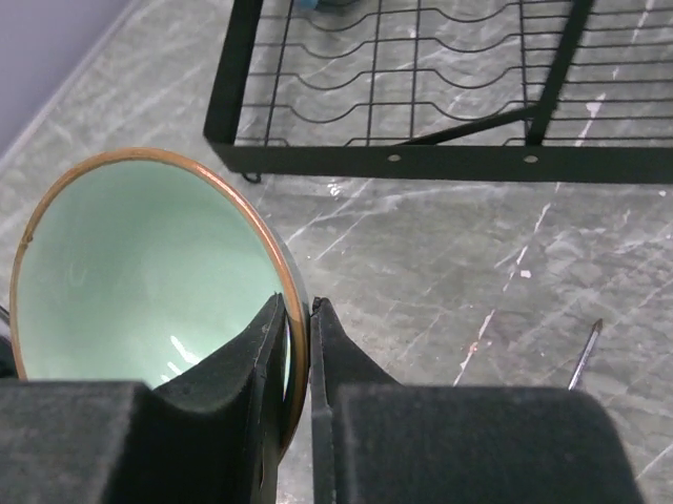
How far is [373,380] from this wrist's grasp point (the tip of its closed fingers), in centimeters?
7.0

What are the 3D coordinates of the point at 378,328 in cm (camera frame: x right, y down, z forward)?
(3.2, 5.9, 35.8)

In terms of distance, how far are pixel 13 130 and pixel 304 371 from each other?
580 millimetres

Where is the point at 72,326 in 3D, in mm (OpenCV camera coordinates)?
(-100, 28, 168)

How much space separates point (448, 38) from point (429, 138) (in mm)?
170

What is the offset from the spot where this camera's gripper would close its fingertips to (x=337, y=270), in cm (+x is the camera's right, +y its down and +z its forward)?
(1.2, -0.3, 23.0)

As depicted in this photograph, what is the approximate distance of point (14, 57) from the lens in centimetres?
49.5

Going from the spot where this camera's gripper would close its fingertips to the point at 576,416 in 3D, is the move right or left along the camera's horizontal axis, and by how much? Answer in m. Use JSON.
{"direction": "right", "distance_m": 0.029}

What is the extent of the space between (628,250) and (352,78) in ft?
0.877

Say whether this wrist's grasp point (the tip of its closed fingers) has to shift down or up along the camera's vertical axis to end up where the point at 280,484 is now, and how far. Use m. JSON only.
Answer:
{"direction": "down", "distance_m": 0.152}

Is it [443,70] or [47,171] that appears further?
[47,171]

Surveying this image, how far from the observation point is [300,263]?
38.7 cm

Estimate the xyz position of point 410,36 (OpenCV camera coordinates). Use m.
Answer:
(0.070, -0.205, 0.434)

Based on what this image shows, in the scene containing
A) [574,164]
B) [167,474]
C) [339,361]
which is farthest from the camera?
[574,164]

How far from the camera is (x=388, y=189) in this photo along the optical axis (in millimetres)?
397

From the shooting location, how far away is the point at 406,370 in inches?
13.51

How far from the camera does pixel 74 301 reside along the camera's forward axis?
16.7 cm

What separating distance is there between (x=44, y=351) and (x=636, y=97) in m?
0.454

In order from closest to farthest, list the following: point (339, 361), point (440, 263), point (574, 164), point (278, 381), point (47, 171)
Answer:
point (339, 361), point (278, 381), point (574, 164), point (440, 263), point (47, 171)

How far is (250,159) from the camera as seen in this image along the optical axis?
371mm

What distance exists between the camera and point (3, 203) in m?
0.468

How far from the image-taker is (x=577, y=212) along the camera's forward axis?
1.190 ft

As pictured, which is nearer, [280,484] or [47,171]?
[280,484]

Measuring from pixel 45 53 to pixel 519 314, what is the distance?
587mm

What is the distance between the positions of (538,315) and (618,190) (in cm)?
12.1

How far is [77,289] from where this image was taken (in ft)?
0.548

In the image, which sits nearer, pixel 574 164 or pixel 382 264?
pixel 574 164
